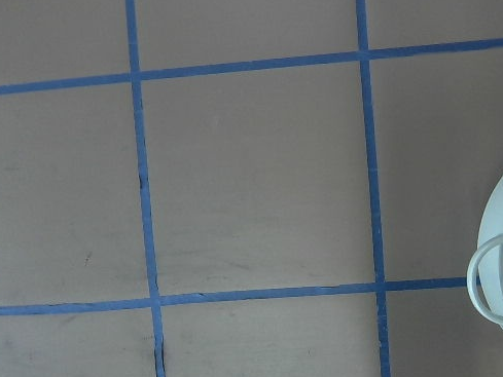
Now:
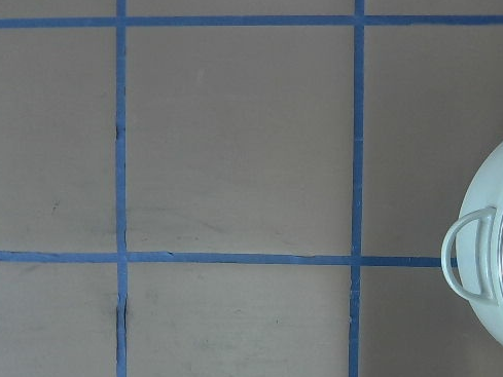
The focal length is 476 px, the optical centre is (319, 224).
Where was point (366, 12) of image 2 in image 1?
[370, 47]
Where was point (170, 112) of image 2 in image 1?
[189, 159]
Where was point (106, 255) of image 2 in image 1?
[139, 300]
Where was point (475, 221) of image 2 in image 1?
[498, 246]
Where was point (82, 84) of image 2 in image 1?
[104, 139]
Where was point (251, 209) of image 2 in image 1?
[275, 245]
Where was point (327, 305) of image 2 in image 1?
[357, 332]
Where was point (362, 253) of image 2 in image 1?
[386, 279]
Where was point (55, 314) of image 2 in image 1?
[95, 362]
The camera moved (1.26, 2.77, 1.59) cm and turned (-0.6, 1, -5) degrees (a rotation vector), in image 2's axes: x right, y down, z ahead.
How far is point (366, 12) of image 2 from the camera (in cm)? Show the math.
In image 1: (370, 47)
Lens distortion: small
Without the rotation = (370, 47) rotated by (0.6, -1, 5) degrees = (377, 46)
Disparity in y = 46 - 12 = 34 px
Pixels from centre = 46 - 224 = -178 px
Depth = (focal length · move down - pixels from centre · move ahead) / disparity = (476 · 2.77 - (-178) · 1.59) / 34 = (1318.52 - (-283.02)) / 34 = 1601.54 / 34 = 47.1 cm
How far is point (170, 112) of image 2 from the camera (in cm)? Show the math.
In image 1: (189, 159)
Lens distortion: small
Without the rotation = (189, 159) rotated by (0.6, -1, 5) degrees = (186, 142)
Disparity in y = 142 - 112 = 30 px
Pixels from centre = 142 - 224 = -82 px
Depth = (focal length · move down - pixels from centre · move ahead) / disparity = (476 · 2.77 - (-82) · 1.59) / 30 = (1318.52 - (-130.38)) / 30 = 1448.9 / 30 = 48.3 cm
